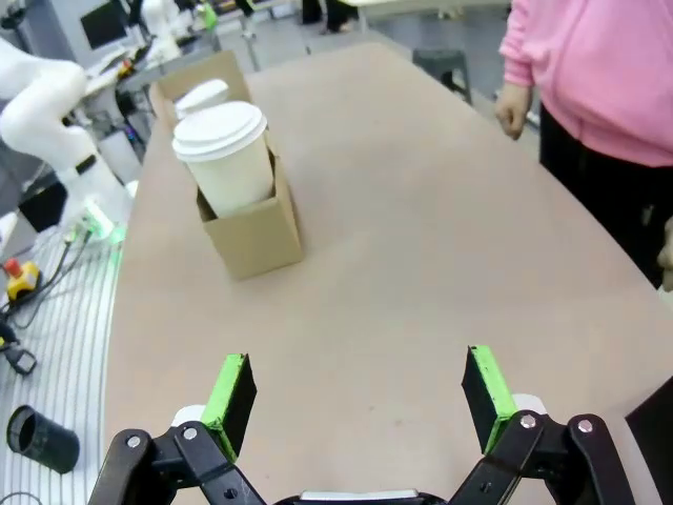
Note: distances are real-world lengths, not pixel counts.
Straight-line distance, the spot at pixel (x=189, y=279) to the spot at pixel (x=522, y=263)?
About 38.2 cm.
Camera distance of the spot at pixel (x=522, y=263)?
36.7 cm, roughly.
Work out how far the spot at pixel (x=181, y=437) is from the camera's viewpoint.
Roughly 9.1 cm from the viewpoint.
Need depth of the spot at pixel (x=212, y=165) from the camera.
It's about 32.7 cm away.
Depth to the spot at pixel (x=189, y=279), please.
I'd say 44.6 cm.
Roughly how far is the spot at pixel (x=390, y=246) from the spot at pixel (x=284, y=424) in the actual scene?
21.7 cm
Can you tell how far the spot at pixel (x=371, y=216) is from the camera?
Close to 45.5 cm.
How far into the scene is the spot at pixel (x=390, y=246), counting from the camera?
It's roughly 41.6 cm from the lens.
